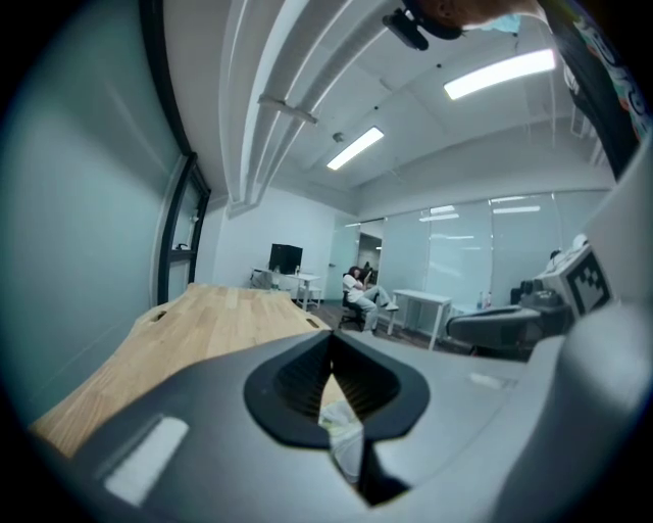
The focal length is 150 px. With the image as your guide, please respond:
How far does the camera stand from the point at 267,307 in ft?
2.741

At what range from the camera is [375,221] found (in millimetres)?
4057

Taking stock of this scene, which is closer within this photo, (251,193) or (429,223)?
(251,193)

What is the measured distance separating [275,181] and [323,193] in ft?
4.204

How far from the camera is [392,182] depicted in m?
3.573

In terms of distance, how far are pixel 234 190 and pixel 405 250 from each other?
137.95 inches

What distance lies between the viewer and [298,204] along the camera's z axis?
3.544m

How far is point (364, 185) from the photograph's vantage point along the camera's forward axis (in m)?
4.436

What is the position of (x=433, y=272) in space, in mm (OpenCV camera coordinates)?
(1930, 301, 2524)

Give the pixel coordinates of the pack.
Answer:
(344, 431)

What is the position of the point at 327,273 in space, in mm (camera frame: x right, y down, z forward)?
(-47, 447, 3954)

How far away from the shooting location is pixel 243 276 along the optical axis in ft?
9.591

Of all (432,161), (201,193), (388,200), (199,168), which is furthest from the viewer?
(388,200)

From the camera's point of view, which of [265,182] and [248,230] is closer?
[265,182]

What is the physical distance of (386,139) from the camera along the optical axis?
2.445m

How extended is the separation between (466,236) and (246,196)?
12.940 feet

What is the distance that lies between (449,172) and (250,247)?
435.5 cm

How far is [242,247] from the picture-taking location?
114.72 inches
